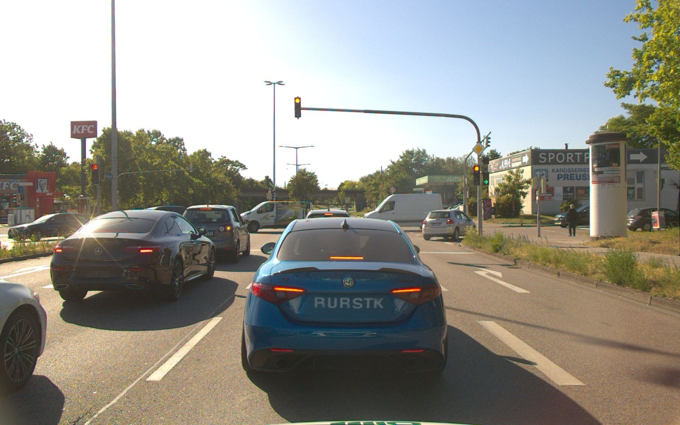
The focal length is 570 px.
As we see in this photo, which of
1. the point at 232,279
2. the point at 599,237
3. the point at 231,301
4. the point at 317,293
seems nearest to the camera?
the point at 317,293

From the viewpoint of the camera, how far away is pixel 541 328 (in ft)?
25.0

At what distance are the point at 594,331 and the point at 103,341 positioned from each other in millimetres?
6081

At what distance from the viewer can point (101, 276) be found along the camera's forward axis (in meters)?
8.49

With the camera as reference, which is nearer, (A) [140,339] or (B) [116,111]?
(A) [140,339]

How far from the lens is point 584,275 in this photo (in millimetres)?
12812

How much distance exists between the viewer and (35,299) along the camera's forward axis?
16.4 ft

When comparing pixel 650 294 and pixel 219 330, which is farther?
pixel 650 294

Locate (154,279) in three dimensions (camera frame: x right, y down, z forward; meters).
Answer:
(-2.86, 1.01, 8.55)

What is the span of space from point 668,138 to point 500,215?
38.0 meters

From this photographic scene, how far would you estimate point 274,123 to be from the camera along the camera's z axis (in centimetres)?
6143

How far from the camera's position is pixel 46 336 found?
203 inches

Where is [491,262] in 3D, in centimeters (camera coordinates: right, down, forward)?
(436, 153, 1717)

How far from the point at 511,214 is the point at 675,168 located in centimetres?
3841

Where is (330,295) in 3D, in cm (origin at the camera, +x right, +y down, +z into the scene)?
(-12, 66, 460)

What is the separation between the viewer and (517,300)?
10.0 metres

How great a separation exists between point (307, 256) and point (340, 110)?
66.2ft

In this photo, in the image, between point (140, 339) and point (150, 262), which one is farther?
point (150, 262)

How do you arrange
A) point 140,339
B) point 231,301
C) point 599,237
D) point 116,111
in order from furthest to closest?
point 116,111, point 599,237, point 231,301, point 140,339

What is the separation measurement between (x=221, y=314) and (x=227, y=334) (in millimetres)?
1288

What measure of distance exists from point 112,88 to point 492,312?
22.0 metres

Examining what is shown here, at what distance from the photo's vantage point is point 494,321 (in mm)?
7946

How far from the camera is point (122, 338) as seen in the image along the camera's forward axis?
673cm
